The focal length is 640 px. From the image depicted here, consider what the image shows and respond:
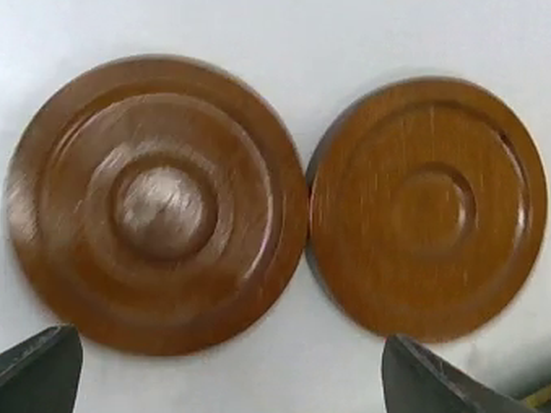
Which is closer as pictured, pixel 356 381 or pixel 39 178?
pixel 39 178

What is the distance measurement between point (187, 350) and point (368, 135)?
0.107 m

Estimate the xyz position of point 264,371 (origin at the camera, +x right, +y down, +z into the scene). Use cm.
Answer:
(-0.5, 6.6, 25.1)

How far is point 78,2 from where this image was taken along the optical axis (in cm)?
22.7

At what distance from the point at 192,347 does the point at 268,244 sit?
0.048m

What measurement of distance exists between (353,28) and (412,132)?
0.046 meters

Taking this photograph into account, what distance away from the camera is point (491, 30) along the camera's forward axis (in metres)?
0.277

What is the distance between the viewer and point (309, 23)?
0.253 metres

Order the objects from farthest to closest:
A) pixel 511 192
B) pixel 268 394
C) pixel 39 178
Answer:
pixel 511 192, pixel 268 394, pixel 39 178

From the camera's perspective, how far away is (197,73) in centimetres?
23.2

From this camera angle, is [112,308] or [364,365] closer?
[112,308]

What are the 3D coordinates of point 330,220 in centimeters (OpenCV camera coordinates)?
(2.1, 0.6, 24.8)

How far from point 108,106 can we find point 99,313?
0.072 meters

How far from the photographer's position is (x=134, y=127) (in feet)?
0.739

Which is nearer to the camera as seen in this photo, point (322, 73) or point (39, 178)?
point (39, 178)

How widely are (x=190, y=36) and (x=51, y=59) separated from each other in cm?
5.0

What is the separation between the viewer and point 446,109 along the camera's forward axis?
0.263 meters

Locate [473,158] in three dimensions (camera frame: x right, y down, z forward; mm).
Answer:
(81, -19, 267)

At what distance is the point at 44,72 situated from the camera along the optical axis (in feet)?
0.734

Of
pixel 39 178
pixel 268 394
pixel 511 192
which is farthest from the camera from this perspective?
pixel 511 192

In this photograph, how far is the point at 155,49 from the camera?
235 millimetres

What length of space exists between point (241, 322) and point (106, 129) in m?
0.085

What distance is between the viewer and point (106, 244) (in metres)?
0.224
